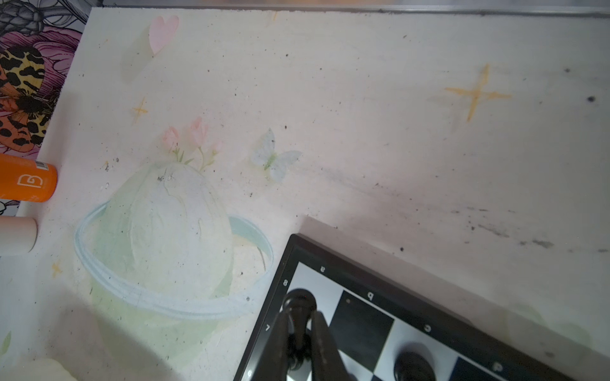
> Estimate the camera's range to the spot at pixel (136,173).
24.4 cm.
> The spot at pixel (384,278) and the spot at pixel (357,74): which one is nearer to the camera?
The spot at pixel (384,278).
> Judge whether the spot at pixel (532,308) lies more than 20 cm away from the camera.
No.
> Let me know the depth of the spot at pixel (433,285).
13.1 cm.
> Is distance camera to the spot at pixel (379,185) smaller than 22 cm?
Yes.
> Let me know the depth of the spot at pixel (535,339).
11.2 cm.
